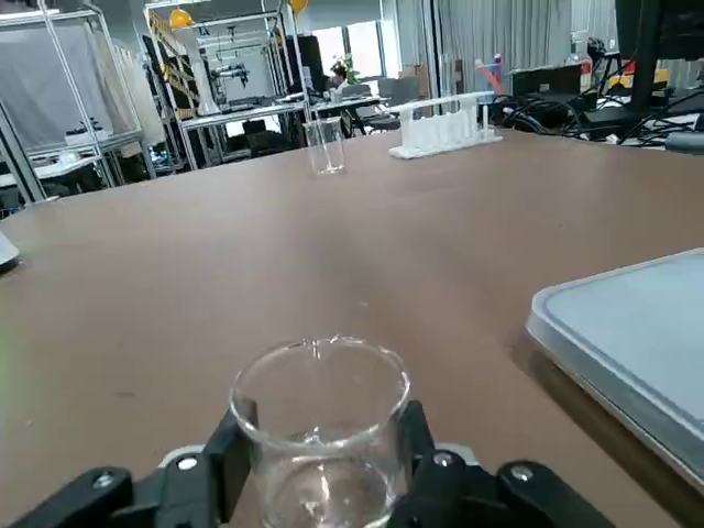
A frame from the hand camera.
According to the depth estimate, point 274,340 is 309 millimetres from the camera.
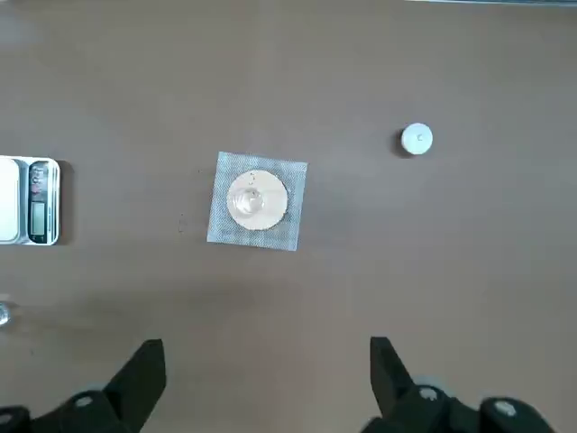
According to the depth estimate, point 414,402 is 93 millimetres from the camera.
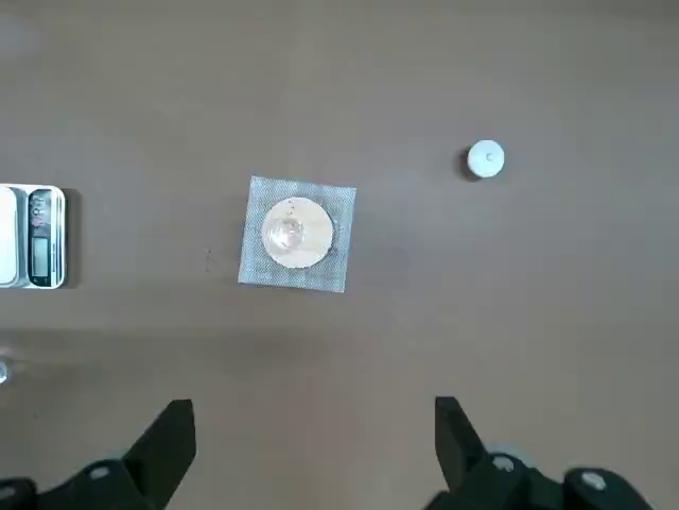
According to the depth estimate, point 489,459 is 99 millimetres from the camera.
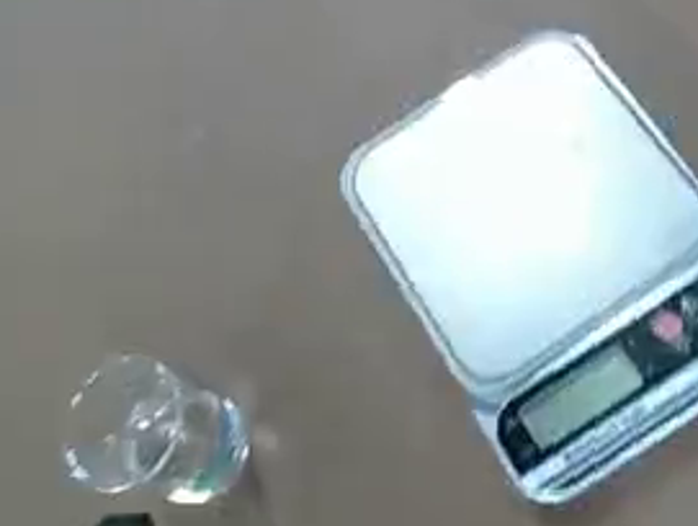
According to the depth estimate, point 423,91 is 550 millimetres from the camera.
